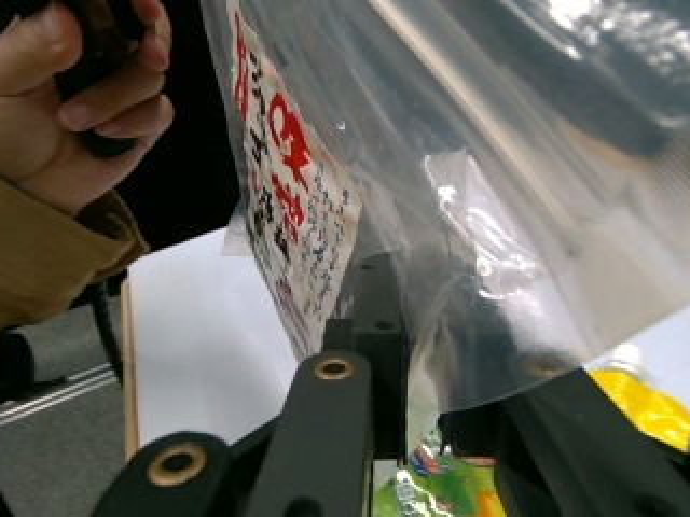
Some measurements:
Pixel (464,203) vs pixel (91,477), which is nearer the lens?
Answer: Pixel (464,203)
What's the camera depth reading for pixel (98,365)? Report lengths in millimetres. A rough figure will do.
Answer: Approx. 1423 millimetres
Camera distance of pixel (449,194)? Report lengths in millimetres. A rough figure will do.
Answer: Approx. 74 millimetres
How far is pixel (665,423) from pixel (449,194)? Report lengths in millimetres. A rough figure will do.
Answer: Approx. 269 millimetres
What distance separates pixel (611,427) from the camera? Report lengths in millimetres. A rough figure will do.
Answer: Approx. 57 millimetres
pixel (473,414) further from lens than pixel (665,423)
Answer: No
Distance, pixel (91,477) to pixel (473,414)? Report lengths in millimetres. A rough figure will do.
Answer: Approx. 1338 millimetres
